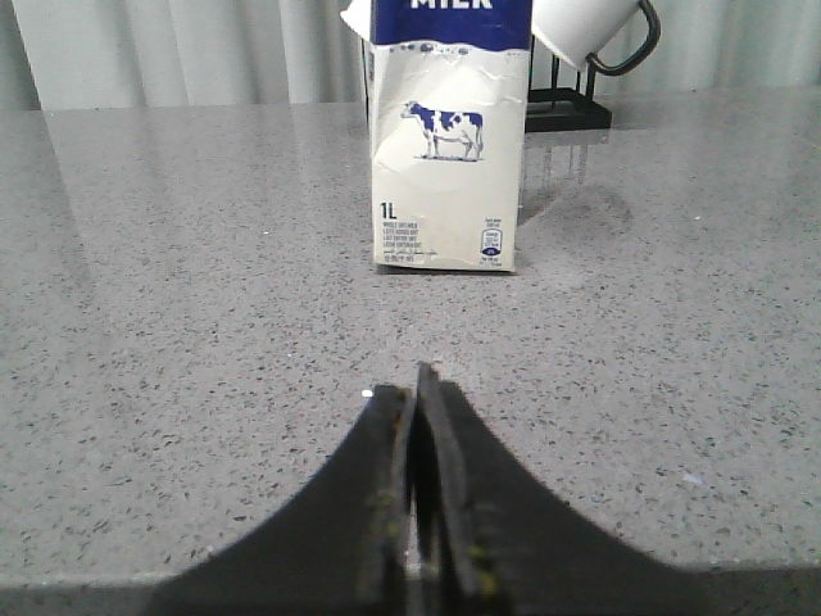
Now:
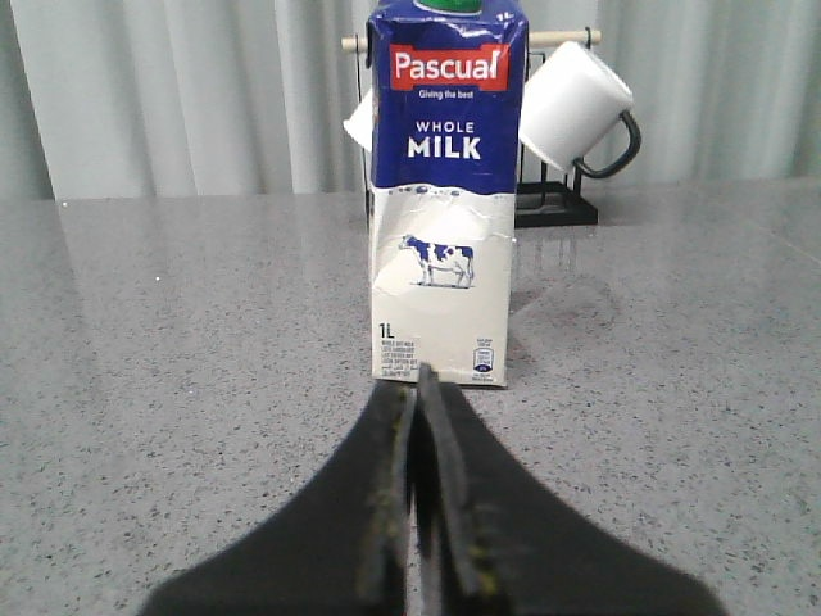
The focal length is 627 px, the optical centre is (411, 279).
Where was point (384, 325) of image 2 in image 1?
[385, 204]
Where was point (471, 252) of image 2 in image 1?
[480, 119]
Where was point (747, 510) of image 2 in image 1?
[773, 380]
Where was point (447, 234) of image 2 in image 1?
[453, 99]
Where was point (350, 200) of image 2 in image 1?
[350, 110]
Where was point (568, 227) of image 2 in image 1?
[580, 131]
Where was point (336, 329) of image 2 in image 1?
[336, 223]
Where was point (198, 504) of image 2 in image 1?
[190, 378]
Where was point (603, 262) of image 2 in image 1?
[617, 161]
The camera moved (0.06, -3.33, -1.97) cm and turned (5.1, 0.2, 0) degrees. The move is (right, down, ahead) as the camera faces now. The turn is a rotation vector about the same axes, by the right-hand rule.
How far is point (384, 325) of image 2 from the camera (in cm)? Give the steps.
Match in image 1: (385, 204)
Lens distortion: small
Without the rotation = (385, 204) rotated by (-5.1, -0.2, 0) degrees = (383, 260)
Parallax in y = 260 − 325 = -65 px
Pixels from centre = 260 − 279 = -19 px
Depth = (focal length × move down − pixels from centre × move ahead) / parallax = (627 × (-3.33) − (-19) × (-1.97)) / (-65) = (-2087.91 − 37.43) / (-65) = -2125.34 / (-65) = 32.7 cm
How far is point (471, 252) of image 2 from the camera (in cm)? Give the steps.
Match in image 1: (480, 119)
Lens distortion: small
Without the rotation = (480, 119) rotated by (-5.1, -0.2, 0) degrees = (477, 177)
Parallax in y = 177 − 252 = -75 px
Pixels from centre = 177 − 279 = -102 px
Depth = (focal length × move down − pixels from centre × move ahead) / parallax = (627 × (-3.33) − (-102) × (-1.97)) / (-75) = (-2087.91 − 200.94) / (-75) = -2288.85 / (-75) = 30.5 cm
